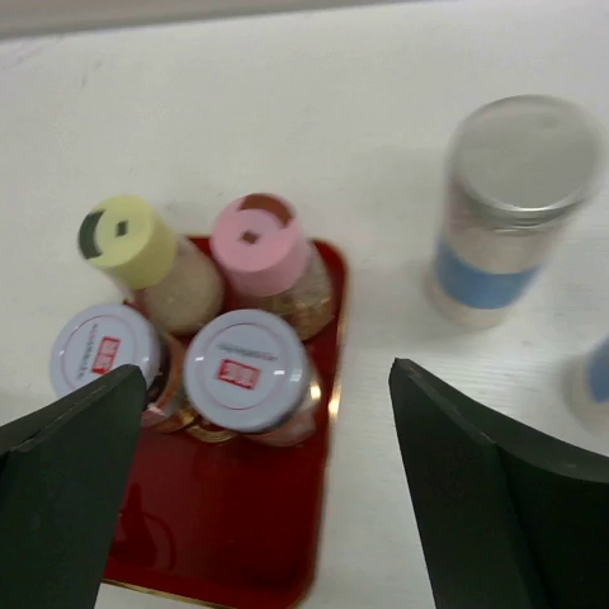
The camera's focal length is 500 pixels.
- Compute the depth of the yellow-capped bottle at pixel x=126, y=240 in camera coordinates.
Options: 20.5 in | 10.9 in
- 10.9 in
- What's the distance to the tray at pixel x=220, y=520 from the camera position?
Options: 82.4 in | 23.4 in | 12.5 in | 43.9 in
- 12.5 in
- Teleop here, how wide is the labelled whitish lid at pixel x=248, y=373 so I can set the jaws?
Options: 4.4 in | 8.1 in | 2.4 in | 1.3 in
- 2.4 in
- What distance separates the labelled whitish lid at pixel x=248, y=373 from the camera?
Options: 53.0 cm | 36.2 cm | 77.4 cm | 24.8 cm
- 24.8 cm
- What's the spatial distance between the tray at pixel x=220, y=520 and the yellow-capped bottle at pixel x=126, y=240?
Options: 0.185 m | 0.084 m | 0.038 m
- 0.185 m
